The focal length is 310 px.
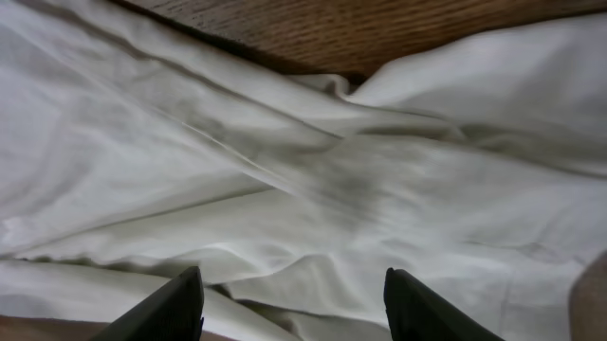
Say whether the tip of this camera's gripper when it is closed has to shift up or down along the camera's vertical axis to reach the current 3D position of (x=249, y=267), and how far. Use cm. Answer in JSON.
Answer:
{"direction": "down", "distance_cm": 2.1}

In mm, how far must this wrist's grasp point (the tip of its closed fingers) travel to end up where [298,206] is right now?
59

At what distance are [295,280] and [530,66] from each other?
0.480 feet

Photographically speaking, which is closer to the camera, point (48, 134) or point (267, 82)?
point (267, 82)

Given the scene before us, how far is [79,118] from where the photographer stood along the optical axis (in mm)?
164

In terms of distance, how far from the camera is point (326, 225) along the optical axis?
0.487 ft

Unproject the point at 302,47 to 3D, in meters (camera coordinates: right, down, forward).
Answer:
(0.001, -0.047, 0.119)

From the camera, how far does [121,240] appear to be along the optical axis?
0.19m

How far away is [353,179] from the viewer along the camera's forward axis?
0.14m

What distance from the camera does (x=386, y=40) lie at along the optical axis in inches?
4.31

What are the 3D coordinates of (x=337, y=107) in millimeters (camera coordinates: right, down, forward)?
(15, -25, 124)

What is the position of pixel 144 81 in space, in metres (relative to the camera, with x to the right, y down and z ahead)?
(-0.073, -0.041, 0.143)

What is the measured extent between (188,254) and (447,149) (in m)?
0.15

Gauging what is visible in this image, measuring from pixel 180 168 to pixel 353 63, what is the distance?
0.333 ft

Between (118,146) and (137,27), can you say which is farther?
(118,146)

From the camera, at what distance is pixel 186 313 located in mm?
80

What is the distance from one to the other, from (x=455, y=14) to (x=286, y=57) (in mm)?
61

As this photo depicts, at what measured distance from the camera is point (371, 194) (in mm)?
136

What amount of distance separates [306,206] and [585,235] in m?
0.11

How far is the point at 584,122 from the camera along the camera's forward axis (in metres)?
0.10

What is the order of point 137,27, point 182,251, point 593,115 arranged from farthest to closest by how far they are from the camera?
point 182,251 > point 137,27 > point 593,115

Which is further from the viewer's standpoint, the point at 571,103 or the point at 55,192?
the point at 55,192

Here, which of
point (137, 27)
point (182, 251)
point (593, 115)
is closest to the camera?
point (593, 115)

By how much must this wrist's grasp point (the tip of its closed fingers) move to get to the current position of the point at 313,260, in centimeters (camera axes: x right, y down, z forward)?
(0.7, 1.4, 7.1)

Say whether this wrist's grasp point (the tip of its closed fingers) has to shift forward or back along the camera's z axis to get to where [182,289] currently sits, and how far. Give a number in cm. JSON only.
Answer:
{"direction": "back", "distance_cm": 1.8}

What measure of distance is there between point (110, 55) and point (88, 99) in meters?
0.03

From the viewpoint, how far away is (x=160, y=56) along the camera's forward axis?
137 millimetres
